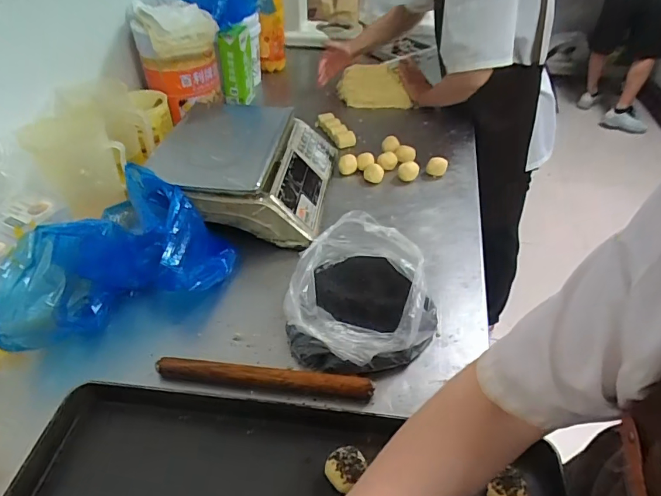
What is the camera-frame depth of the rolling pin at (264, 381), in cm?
61.0
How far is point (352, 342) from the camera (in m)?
0.634
